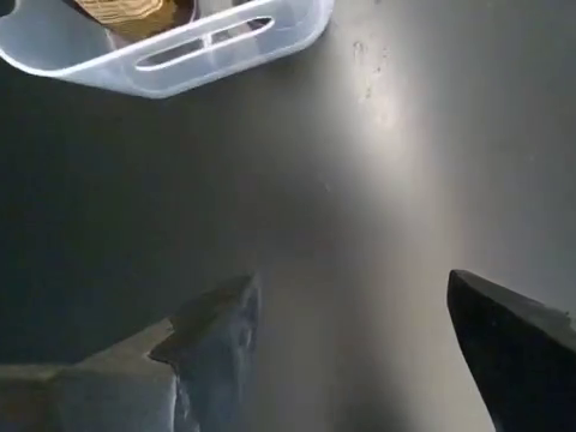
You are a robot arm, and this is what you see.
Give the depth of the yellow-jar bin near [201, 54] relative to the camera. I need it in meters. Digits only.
0.174
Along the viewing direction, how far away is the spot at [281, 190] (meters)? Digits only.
0.227
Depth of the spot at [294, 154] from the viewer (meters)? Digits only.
0.224
